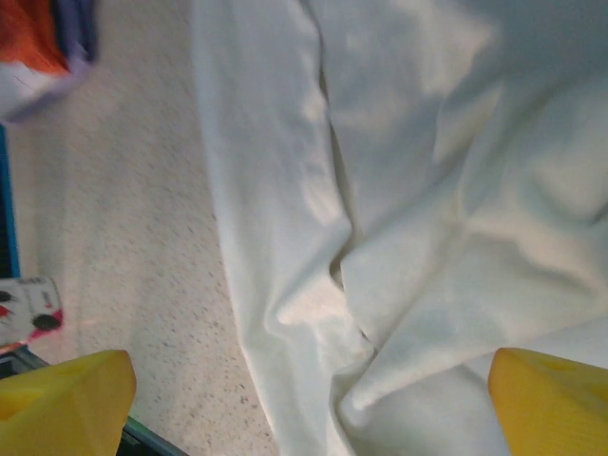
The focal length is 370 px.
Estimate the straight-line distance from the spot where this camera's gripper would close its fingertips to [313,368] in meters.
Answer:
0.12

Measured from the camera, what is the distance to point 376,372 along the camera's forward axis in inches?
6.88

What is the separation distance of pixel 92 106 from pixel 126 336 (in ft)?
0.68

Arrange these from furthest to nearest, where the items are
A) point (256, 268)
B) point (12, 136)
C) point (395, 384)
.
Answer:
1. point (12, 136)
2. point (256, 268)
3. point (395, 384)

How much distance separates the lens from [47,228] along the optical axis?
409 millimetres

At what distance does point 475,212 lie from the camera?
0.15 m

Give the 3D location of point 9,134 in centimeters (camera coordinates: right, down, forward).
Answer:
(-36.2, -11.9, 44.9)

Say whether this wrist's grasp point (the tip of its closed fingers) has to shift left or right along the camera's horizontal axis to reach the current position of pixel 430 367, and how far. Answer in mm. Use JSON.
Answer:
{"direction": "right", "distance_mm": 53}

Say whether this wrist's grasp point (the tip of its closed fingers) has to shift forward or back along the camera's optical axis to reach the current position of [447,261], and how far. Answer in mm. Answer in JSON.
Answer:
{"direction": "forward", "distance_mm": 67}

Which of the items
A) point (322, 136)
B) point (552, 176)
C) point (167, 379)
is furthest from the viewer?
point (167, 379)

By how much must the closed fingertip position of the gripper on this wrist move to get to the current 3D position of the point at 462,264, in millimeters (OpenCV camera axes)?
(65, -21, 64)

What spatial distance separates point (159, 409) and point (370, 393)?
8.57 inches

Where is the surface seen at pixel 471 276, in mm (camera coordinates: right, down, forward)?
(70, 19, 155)

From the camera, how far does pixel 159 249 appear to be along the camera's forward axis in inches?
11.28

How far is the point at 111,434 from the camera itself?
3.37 inches

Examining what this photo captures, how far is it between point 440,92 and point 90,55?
0.29 meters

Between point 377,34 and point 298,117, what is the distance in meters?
0.06

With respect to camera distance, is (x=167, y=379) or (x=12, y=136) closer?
(x=167, y=379)

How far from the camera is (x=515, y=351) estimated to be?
85 mm

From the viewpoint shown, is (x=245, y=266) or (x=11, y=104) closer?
(x=245, y=266)

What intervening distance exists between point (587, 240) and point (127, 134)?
11.98 inches

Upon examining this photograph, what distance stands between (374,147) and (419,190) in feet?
0.10

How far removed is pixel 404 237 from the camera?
17.1cm

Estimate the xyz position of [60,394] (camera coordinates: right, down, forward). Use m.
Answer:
(-0.046, 0.031, 0.069)

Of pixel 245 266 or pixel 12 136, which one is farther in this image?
pixel 12 136

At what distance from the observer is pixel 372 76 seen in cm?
17.1

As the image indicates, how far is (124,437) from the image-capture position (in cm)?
34.0
